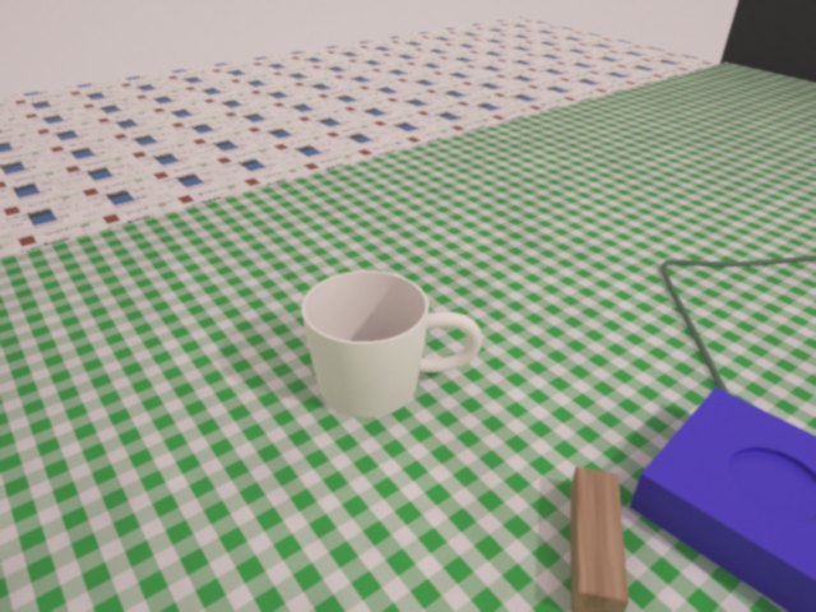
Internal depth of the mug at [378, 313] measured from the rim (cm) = 6.7
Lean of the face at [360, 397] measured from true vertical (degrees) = 7
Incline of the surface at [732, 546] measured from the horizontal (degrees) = 90
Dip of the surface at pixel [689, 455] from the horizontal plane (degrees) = 0
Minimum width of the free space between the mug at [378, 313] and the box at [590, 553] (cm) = 10.2
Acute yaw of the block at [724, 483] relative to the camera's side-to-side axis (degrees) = 45
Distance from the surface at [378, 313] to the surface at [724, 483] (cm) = 24.6
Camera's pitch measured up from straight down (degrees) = 55
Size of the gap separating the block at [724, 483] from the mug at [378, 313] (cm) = 12.9
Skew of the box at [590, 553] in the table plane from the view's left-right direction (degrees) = 78
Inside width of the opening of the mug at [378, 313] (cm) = 7.9
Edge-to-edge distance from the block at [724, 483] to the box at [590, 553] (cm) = 1.0
